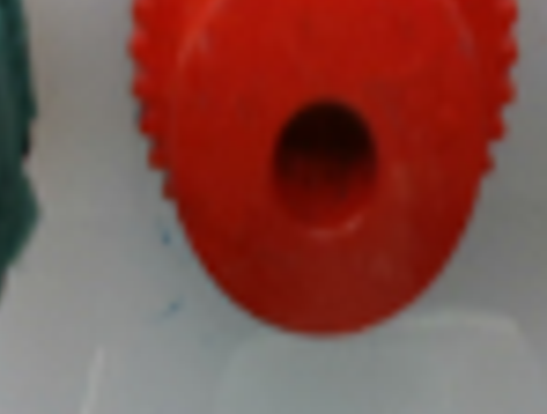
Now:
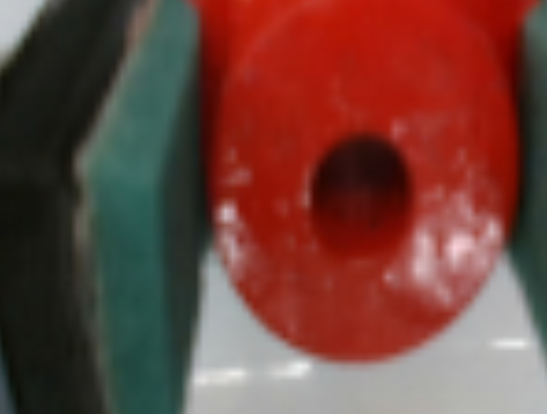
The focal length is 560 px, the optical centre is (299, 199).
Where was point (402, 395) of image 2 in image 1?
out of view
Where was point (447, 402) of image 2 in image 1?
out of view
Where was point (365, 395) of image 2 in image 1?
out of view
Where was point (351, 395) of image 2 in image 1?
out of view
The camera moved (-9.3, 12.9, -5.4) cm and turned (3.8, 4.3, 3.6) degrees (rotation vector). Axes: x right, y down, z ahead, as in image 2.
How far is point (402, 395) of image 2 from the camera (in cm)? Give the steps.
Same point in image 1: out of view, so can't triangulate
Estimated depth ≈ 38.0 cm
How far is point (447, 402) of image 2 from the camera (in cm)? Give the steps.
Same point in image 1: out of view, so can't triangulate
Estimated depth ≈ 38.2 cm
